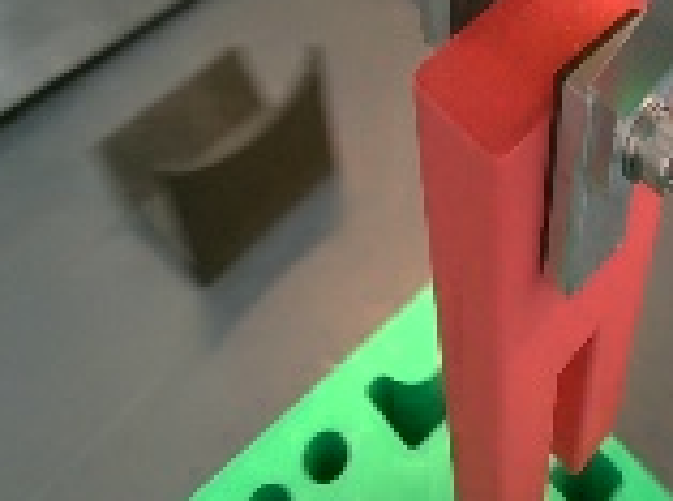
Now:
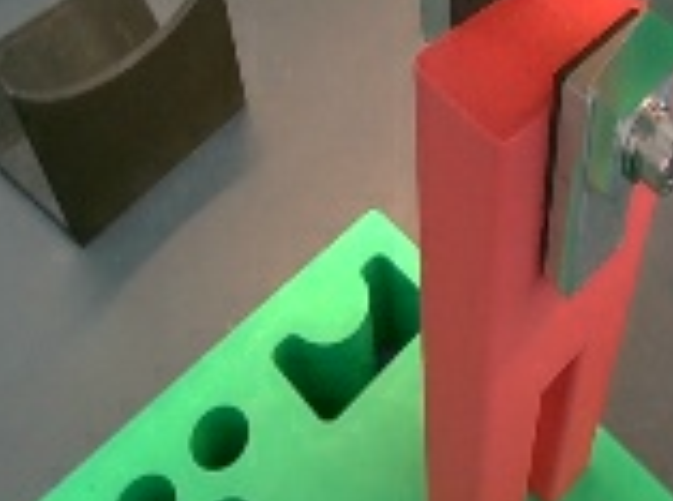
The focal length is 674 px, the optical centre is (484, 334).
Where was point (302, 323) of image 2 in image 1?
[391, 364]
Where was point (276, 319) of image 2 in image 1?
[370, 360]
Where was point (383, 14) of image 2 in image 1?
hidden
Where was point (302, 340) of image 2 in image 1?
[390, 379]
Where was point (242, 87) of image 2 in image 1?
[331, 155]
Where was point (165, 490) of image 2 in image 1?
[283, 497]
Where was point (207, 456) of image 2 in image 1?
[316, 471]
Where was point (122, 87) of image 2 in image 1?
[241, 160]
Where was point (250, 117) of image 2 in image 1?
[339, 181]
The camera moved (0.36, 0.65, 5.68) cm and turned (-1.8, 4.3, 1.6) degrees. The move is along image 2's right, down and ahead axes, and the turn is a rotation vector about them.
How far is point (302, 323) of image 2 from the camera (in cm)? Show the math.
Match in image 1: (391, 364)
Lens distortion: small, but non-square pixels can throw off triangulation
Depth: about 28.2 cm
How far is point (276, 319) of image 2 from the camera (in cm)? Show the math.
Match in image 1: (370, 360)
Lens distortion: small
With the camera's turn undone = (370, 360) rotated by (1.8, -4.3, -1.6) degrees = (318, 343)
Parallax in x = 318 - 276 = 42 px
Pixels from centre = 318 - 484 = -166 px
Depth = (focal length * move right - pixels from centre * move ahead) / parallax = (674 * 0.36 - (-166) * 5.68) / 42 = (242.64 - (-942.88)) / 42 = 1185.52 / 42 = 28.2 cm
